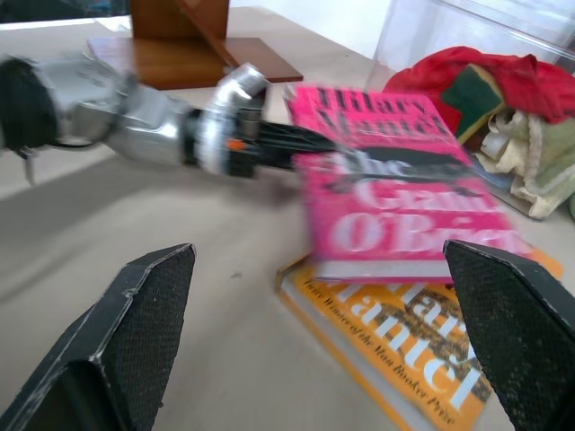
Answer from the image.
Q1. I want to know how far point 237,87 is from point 163,201. (in millimetres) Use a full sentence.
A1. The vector from point 237,87 to point 163,201 has a length of 122mm.

Q2. Guess how far point 163,201 is from the lens. (in millimetres) Use a full sentence.
A2. The range from the camera to point 163,201 is 322mm.

Q3. What's the camera's distance to point 237,87? (in millimetres) Use a full sentence.
A3. From the lens, point 237,87 is about 288mm away.

